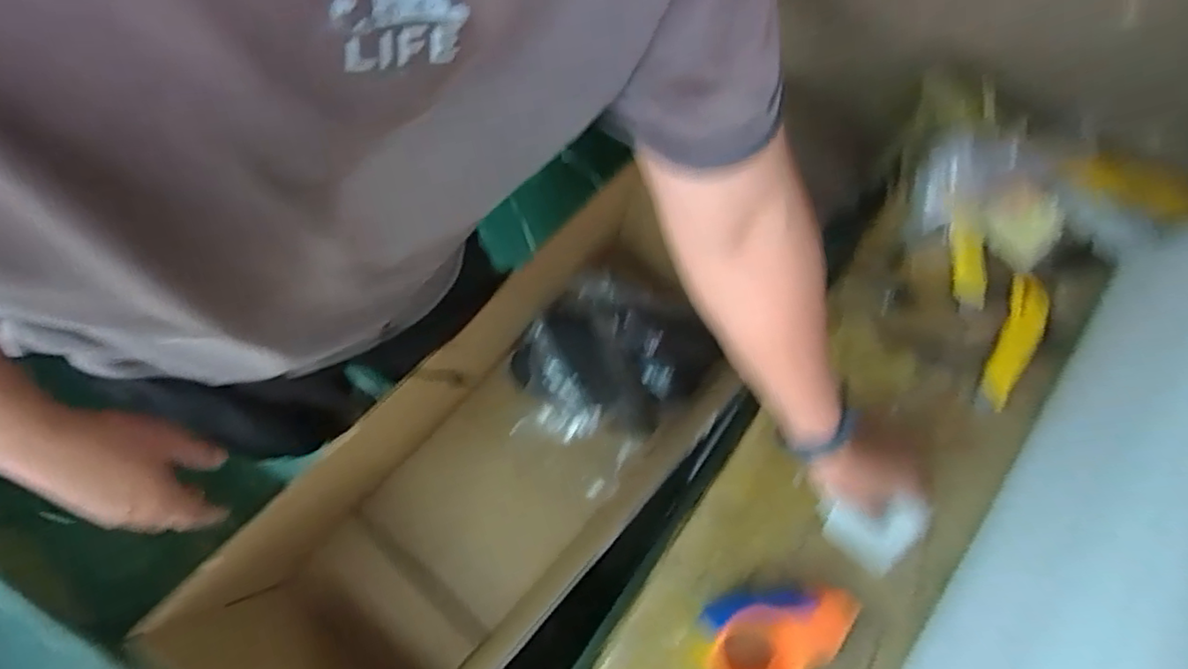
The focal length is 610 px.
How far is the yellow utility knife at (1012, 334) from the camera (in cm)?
65.7
